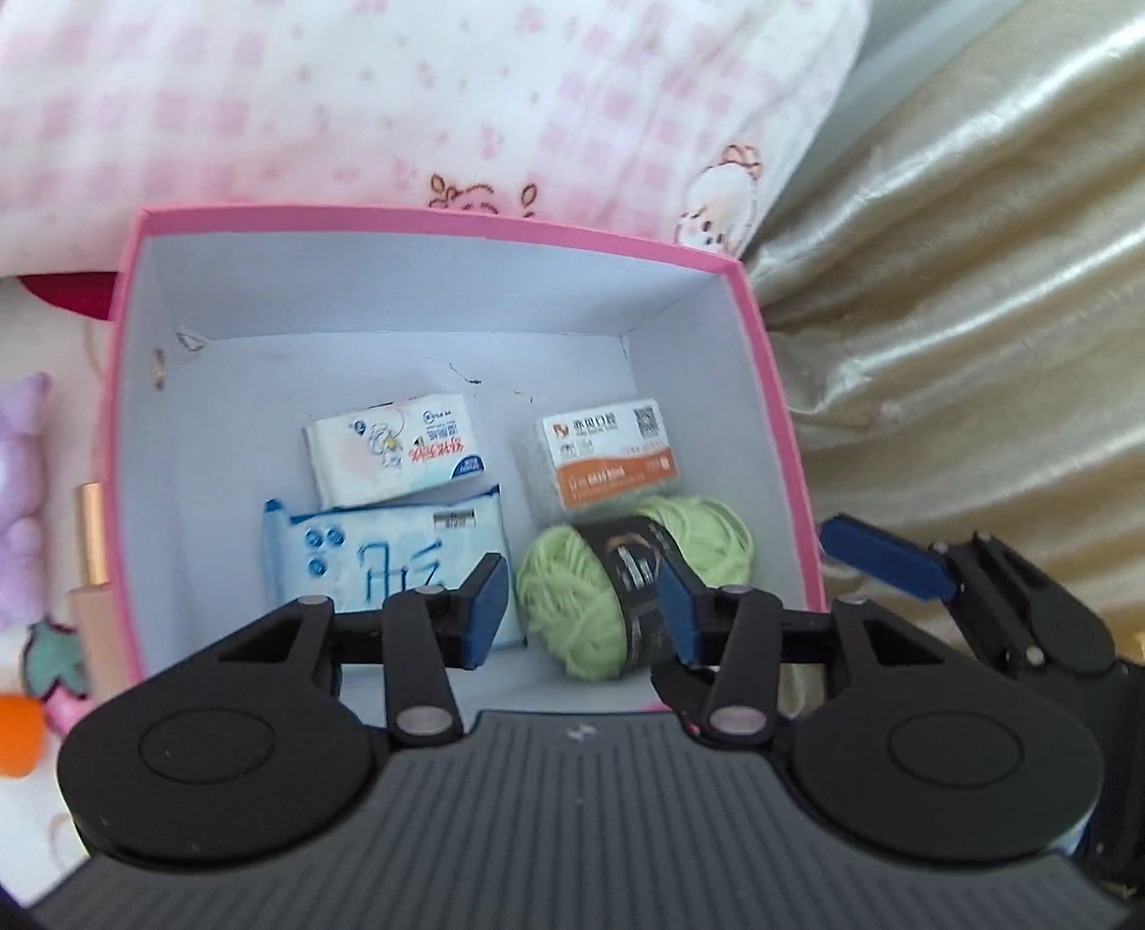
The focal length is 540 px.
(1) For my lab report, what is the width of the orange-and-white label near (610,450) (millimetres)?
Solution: 48 millimetres
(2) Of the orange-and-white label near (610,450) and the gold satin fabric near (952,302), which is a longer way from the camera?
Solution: the gold satin fabric
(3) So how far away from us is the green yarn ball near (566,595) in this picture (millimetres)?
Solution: 228 millimetres
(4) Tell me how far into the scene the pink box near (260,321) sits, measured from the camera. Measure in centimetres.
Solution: 22.2 centimetres
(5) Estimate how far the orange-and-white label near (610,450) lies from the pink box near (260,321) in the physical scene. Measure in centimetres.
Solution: 19.5 centimetres
